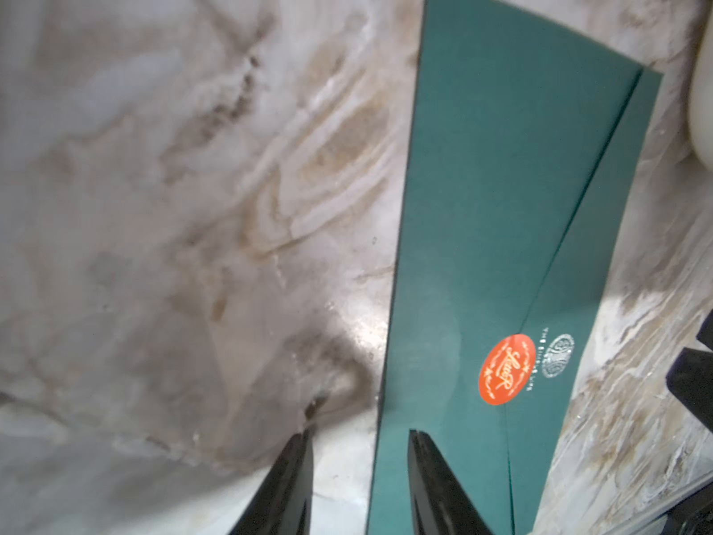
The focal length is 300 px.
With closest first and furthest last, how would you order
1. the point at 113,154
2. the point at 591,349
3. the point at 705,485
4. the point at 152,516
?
the point at 113,154, the point at 152,516, the point at 591,349, the point at 705,485

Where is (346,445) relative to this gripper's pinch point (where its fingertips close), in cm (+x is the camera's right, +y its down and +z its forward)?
(-0.6, 0.6, 1.2)

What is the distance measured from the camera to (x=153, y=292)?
0.074m

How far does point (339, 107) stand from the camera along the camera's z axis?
7.9 cm

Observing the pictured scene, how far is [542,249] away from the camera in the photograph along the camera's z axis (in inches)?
4.66

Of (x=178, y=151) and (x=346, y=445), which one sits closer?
(x=178, y=151)

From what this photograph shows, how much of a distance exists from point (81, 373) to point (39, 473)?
0.087ft

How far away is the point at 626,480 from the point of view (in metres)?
0.202

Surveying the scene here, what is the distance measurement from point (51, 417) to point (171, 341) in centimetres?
3.0

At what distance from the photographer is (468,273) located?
0.353ft

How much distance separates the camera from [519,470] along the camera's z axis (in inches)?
5.89

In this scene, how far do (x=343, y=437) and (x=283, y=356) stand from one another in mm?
38

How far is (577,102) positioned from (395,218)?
8.0 cm

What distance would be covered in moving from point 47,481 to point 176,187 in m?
0.076

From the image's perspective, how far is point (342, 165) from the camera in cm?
8.3

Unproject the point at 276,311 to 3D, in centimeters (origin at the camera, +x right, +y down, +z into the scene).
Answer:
(-2.3, 1.2, 8.6)

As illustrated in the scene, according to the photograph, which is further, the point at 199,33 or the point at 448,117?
the point at 448,117

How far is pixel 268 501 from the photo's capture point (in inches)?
2.58

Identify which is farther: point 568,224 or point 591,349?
point 591,349

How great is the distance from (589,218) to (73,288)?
0.172 m

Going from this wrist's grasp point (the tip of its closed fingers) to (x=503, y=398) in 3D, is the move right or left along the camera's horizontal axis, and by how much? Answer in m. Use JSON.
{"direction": "right", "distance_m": 0.064}

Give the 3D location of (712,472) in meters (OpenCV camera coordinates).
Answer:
(0.333, 0.179, 0.267)

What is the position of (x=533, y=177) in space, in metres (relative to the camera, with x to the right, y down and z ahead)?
(0.064, -0.030, 0.108)

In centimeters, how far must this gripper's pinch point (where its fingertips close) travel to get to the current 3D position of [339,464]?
2.0

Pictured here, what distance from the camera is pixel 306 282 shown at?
0.087 metres

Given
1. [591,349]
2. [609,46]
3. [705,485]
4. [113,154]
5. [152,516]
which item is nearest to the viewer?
[113,154]

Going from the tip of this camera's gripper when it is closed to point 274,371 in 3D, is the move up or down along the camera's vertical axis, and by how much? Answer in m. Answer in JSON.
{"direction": "up", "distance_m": 0.024}
